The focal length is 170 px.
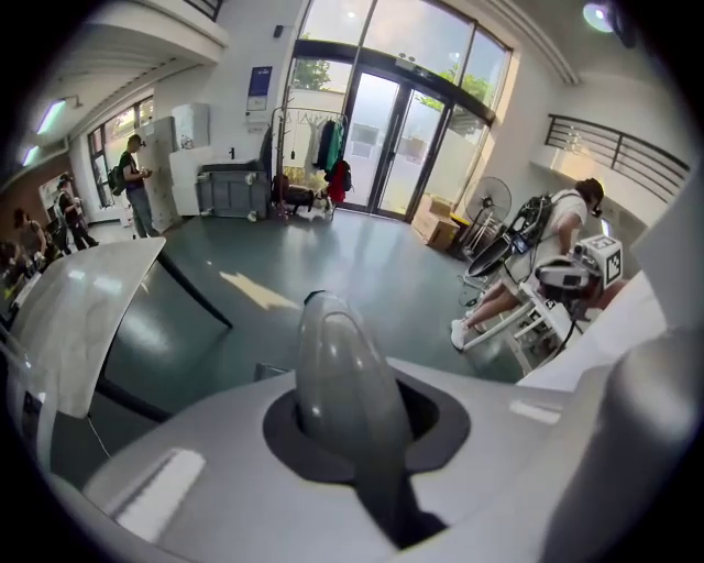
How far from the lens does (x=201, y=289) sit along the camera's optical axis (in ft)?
3.536

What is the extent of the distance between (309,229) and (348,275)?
101.3cm

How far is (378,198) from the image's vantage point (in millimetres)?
2901

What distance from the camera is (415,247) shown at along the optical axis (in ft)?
7.962

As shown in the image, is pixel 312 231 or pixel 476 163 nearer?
pixel 312 231

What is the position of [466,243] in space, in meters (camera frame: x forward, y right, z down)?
(2.949, 2.236, -0.748)

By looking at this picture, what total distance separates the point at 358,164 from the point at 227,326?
2896 millimetres

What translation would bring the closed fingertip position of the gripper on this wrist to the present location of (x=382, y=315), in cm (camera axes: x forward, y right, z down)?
(121.8, 20.8, 22.7)

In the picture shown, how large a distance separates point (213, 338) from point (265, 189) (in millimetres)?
1931

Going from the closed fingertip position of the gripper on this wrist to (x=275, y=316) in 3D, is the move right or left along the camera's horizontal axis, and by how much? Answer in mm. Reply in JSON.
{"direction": "left", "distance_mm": 575}

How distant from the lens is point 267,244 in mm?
1705

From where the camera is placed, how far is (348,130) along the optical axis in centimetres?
209.0

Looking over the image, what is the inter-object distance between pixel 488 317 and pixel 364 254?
4.620ft

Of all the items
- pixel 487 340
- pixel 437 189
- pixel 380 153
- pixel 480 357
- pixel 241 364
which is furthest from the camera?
pixel 437 189

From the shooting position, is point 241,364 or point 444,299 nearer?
point 241,364

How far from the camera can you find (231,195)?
184.3cm

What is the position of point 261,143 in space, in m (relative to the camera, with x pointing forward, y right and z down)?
(1.788, -1.349, -1.966)

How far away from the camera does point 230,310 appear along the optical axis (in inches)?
40.51

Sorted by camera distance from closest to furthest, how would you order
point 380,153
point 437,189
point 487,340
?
point 487,340
point 380,153
point 437,189

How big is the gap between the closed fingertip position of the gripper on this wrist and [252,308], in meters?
1.253

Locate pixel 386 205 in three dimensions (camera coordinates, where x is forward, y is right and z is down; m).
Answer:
(3.035, 0.599, -1.469)

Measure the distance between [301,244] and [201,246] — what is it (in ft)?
3.824

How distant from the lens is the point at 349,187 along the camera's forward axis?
2.323 meters

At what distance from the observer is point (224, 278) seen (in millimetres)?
1225

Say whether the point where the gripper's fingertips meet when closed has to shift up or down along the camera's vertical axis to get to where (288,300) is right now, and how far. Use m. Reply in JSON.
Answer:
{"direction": "down", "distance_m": 0.102}

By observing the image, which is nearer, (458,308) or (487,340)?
(487,340)

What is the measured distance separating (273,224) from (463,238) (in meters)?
3.184
